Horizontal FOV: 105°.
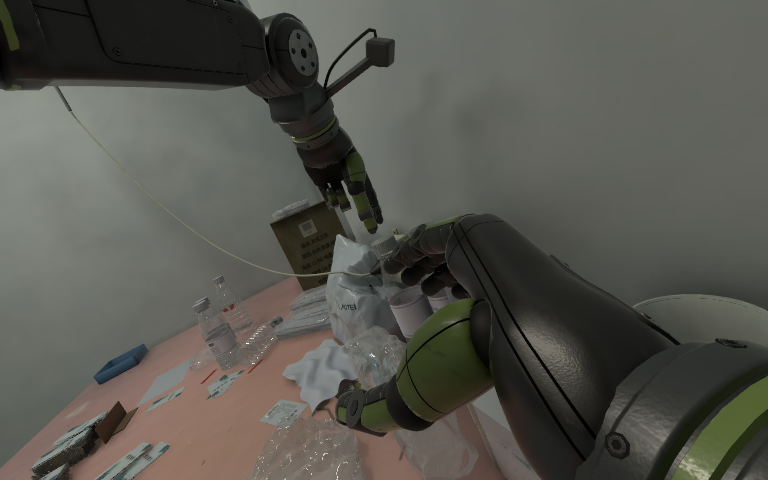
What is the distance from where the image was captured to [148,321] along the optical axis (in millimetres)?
1578

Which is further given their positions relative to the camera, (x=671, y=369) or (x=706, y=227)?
(x=706, y=227)

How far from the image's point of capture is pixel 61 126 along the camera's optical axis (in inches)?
56.81

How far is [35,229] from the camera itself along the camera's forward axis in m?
1.399

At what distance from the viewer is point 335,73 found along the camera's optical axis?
52.4cm

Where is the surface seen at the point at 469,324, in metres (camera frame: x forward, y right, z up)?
(0.094, 0.027, -0.026)

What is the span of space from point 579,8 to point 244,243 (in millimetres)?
1858

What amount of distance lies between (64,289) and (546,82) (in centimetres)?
208.7

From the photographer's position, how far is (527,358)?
7.2cm

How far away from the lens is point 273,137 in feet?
6.115

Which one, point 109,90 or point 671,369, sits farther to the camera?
point 109,90

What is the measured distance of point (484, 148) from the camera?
1.085ft

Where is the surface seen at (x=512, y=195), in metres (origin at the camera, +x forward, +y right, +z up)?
(0.327, 0.141, 0.049)

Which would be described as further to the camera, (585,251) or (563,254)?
(563,254)

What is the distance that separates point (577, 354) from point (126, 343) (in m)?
2.072

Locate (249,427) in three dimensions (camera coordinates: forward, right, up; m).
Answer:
(0.538, -0.242, -0.337)

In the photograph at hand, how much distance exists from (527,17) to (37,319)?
7.077ft

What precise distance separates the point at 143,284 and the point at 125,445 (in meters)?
1.159

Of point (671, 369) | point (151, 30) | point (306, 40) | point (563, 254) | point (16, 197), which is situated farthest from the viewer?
point (16, 197)

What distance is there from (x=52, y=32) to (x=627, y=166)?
0.363 meters

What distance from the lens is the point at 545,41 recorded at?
237mm

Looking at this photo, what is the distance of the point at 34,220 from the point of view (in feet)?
4.586

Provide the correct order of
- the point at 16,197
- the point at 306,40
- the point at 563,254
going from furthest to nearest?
the point at 16,197
the point at 563,254
the point at 306,40
